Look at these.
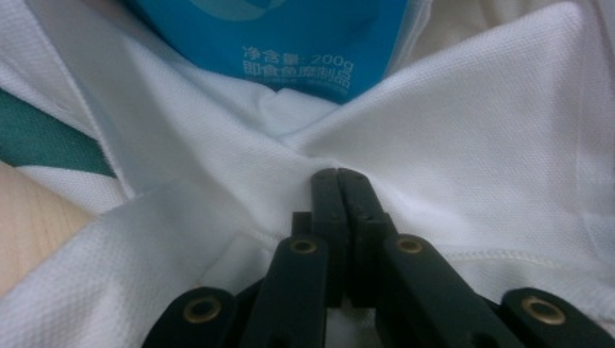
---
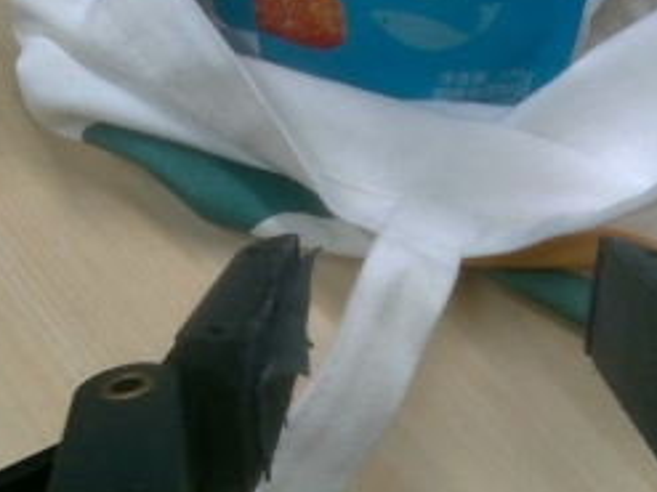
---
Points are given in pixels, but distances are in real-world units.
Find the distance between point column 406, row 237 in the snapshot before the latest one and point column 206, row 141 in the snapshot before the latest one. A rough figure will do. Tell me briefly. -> About 7cm, straight-line.
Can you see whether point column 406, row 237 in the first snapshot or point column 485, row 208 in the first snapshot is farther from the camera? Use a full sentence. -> I'd go with point column 485, row 208 in the first snapshot.
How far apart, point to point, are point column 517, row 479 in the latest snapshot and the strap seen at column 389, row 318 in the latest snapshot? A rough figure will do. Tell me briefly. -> Somewhere around 6cm.
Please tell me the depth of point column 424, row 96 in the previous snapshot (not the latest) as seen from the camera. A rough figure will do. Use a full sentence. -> The camera is 10cm from point column 424, row 96 in the previous snapshot (not the latest).
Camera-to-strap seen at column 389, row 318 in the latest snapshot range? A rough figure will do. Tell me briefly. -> About 14cm from the camera.
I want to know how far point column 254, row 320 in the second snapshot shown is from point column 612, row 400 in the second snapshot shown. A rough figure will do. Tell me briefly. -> It comes to 14cm.
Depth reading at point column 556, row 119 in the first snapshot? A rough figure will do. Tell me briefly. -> Close to 10cm.
